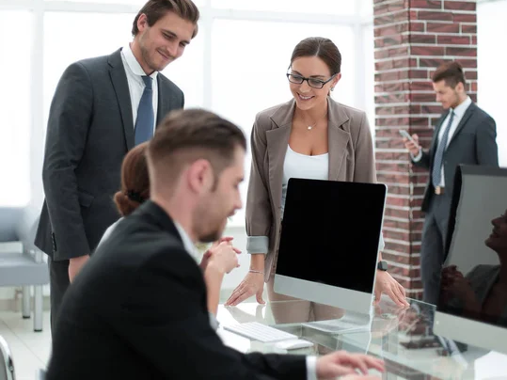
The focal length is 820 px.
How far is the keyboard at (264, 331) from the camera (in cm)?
254.3
